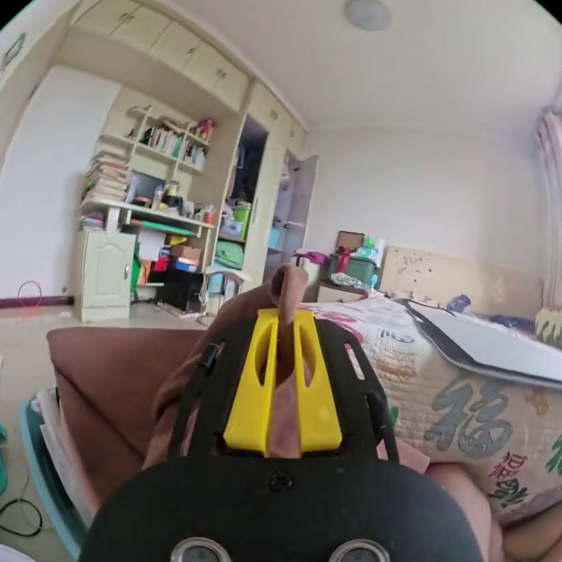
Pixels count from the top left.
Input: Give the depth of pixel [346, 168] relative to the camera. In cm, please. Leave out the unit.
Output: 352.9
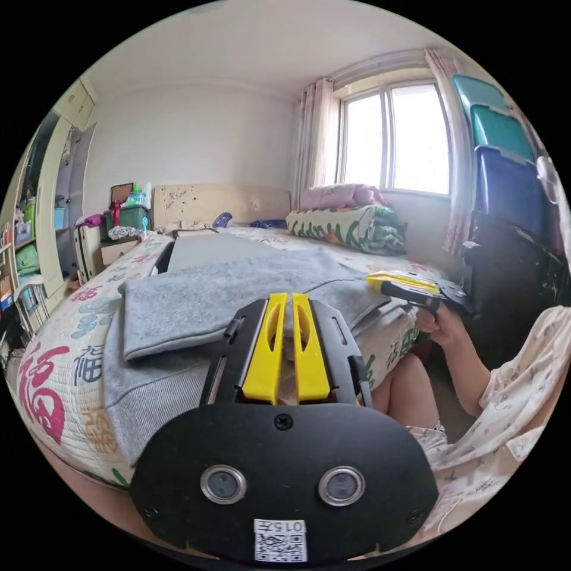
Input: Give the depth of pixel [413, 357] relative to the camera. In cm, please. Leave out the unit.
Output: 54.9
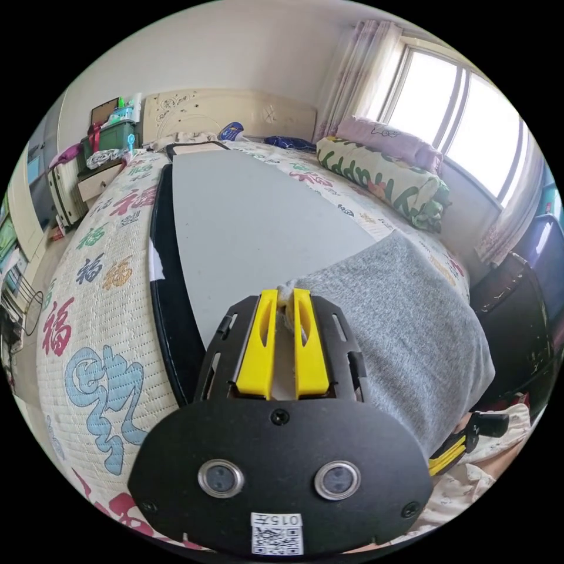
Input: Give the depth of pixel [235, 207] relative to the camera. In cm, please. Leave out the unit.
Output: 46.1
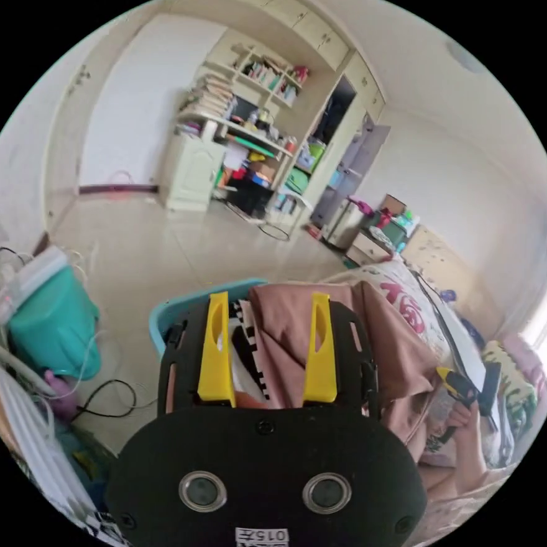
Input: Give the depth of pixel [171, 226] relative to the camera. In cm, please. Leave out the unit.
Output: 145.7
